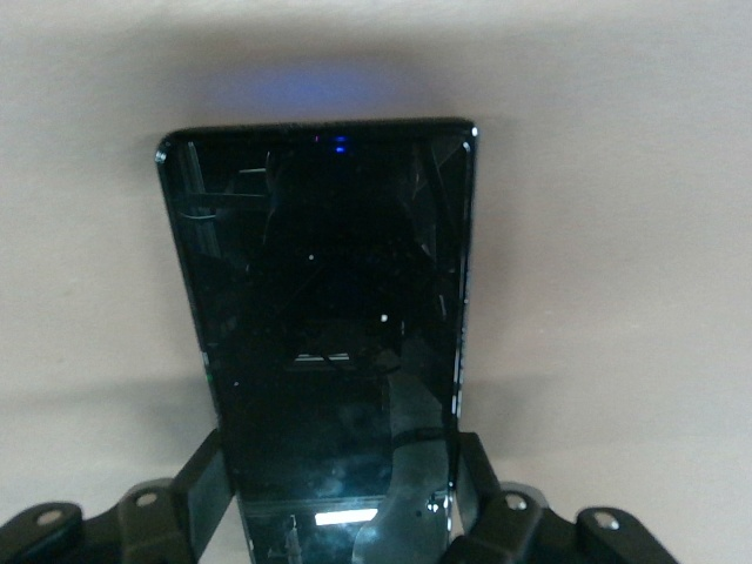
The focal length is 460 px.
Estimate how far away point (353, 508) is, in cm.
14.1
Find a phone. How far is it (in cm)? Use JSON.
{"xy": [322, 234], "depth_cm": 10.4}
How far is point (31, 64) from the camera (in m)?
0.10
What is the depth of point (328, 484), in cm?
13.7
